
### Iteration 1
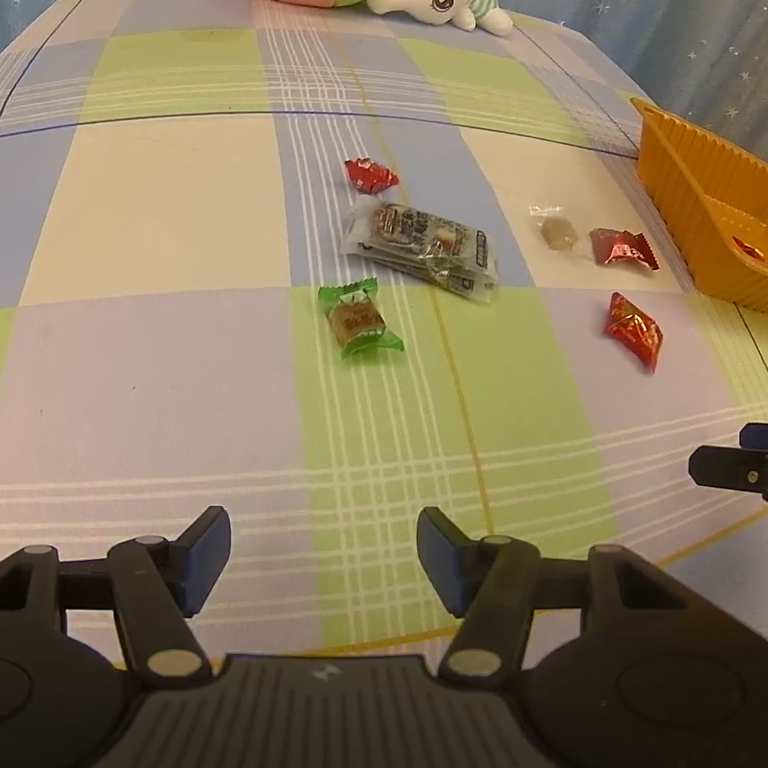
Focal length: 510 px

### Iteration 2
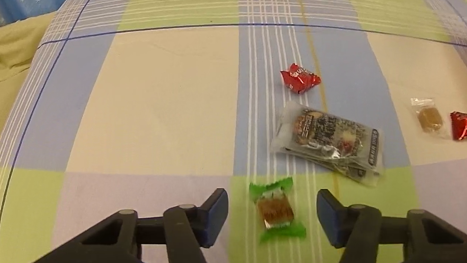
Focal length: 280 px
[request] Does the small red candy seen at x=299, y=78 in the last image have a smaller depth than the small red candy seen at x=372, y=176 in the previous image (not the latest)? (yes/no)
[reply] yes
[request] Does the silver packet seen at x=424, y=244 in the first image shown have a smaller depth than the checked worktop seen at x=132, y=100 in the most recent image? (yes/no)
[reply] no
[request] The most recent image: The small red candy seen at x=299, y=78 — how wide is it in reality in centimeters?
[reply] 3.0 cm
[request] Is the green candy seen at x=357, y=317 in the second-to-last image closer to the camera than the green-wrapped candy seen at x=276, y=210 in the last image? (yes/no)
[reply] no
